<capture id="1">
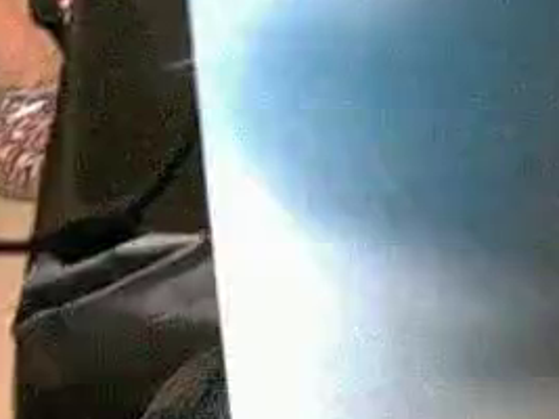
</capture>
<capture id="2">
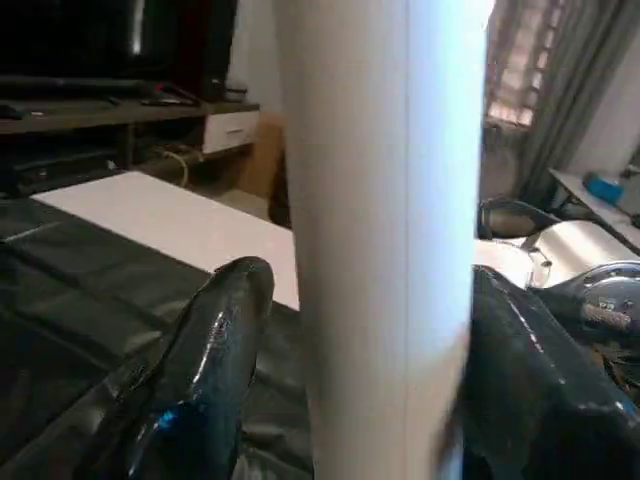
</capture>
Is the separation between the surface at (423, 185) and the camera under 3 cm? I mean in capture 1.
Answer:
no
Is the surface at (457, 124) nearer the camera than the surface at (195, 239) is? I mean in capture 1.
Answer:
yes
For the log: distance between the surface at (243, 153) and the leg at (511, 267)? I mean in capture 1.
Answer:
1.8 cm
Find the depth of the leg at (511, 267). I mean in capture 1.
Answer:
4.8 cm
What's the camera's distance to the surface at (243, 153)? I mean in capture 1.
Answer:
5.4 cm
